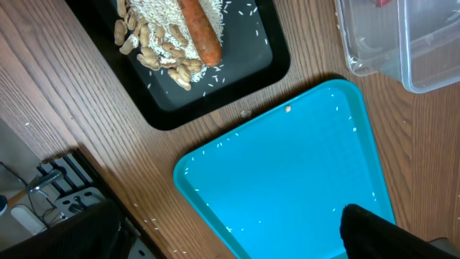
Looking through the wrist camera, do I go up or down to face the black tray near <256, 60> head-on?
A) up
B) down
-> A
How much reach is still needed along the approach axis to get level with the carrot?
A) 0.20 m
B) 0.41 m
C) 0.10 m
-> A
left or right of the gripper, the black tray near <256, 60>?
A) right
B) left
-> A
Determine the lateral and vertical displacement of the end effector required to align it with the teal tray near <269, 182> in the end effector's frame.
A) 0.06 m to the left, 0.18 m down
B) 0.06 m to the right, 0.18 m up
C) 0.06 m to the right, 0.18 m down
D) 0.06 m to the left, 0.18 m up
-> C
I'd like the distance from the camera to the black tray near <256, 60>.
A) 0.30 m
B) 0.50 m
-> A
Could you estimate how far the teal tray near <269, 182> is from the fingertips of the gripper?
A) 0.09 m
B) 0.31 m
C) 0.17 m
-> B
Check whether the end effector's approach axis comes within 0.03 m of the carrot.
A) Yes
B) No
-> B
